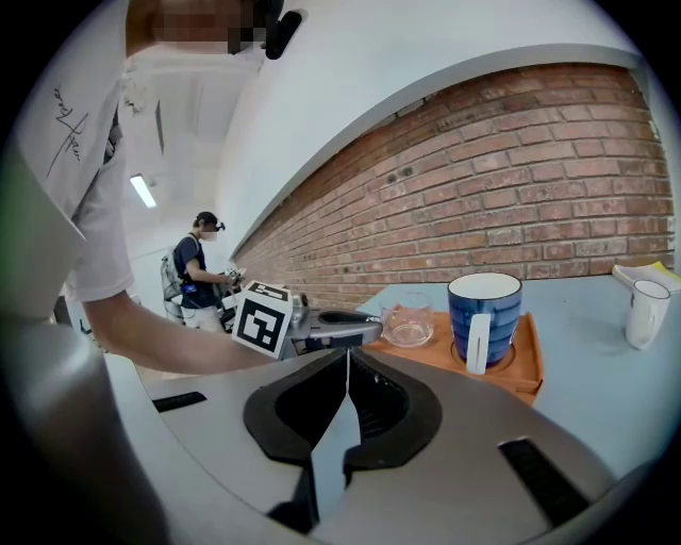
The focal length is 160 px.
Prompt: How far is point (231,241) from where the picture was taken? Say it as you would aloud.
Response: Ninety-seven inches.

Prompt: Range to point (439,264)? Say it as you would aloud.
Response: Twenty-two inches.

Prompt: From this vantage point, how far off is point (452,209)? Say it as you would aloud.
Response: Eighteen inches.

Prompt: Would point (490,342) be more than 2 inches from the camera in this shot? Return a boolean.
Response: True

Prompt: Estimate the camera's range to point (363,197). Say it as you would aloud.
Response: Twenty-seven inches.

